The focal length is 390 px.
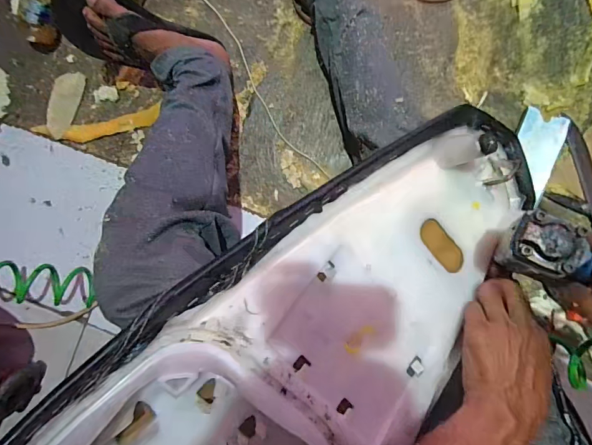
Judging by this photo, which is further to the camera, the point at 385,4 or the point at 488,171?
the point at 385,4

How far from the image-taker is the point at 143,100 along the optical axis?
2.293 feet

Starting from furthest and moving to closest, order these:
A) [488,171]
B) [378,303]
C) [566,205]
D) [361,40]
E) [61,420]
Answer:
[566,205] > [361,40] > [488,171] > [378,303] > [61,420]

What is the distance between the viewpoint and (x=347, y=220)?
1.225 ft

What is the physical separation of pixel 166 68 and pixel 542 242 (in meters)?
0.532

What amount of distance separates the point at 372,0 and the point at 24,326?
33.83 inches

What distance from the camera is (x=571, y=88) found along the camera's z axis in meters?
0.646

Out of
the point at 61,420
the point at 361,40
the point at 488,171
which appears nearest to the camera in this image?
the point at 61,420

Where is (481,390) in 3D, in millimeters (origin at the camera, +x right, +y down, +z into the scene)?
(163, 146, 349)

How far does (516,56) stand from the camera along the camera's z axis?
65.3 cm

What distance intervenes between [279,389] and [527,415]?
0.684 feet

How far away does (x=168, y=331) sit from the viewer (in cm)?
31.4

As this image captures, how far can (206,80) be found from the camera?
57.4 centimetres

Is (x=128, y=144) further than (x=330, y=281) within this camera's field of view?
Yes

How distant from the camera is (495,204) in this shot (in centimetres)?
43.1

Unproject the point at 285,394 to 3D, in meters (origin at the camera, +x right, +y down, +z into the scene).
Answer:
(-0.009, 0.140, 0.328)

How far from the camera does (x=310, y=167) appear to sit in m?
0.689

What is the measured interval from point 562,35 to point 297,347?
0.691 metres

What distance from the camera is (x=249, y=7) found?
681 mm

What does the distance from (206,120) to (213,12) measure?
0.293 meters

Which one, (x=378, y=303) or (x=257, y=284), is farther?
(x=378, y=303)

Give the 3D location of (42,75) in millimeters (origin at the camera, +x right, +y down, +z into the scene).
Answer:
(-471, -275, 706)

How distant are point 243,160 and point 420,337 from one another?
0.439 m
